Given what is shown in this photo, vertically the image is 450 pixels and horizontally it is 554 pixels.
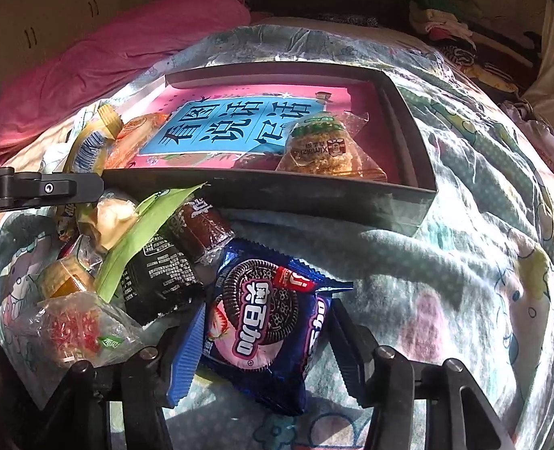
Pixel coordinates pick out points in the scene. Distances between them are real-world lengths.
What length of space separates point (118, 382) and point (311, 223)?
11.7 cm

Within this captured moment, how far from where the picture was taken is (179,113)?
25.1 centimetres

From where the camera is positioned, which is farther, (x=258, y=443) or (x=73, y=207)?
(x=73, y=207)

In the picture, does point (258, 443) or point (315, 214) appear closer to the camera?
point (258, 443)

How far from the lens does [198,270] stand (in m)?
0.123

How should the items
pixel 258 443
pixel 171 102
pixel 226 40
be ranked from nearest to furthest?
pixel 258 443 < pixel 171 102 < pixel 226 40

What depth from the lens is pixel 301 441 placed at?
0.075 meters

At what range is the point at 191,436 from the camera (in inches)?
3.06

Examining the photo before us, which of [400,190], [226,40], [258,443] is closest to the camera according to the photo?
[258,443]

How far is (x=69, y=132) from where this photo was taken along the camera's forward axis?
299 mm

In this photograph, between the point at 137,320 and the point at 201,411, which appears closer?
the point at 201,411

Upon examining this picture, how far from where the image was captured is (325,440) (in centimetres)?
7.4

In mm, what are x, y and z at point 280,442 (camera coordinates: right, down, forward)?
(2, 93, 76)

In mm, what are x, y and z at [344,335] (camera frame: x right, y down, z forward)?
(26, 42, 85)

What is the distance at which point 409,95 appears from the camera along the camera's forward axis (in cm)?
24.5

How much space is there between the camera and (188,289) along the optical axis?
0.112 meters

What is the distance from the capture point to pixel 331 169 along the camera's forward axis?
129mm

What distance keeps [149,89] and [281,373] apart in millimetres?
354

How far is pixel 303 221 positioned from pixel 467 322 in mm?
109

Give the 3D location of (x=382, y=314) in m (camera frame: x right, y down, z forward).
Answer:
(0.051, 0.042, 0.105)

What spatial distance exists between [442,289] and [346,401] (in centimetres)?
7.5

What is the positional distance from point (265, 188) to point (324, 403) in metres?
0.108

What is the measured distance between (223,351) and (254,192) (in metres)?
0.081
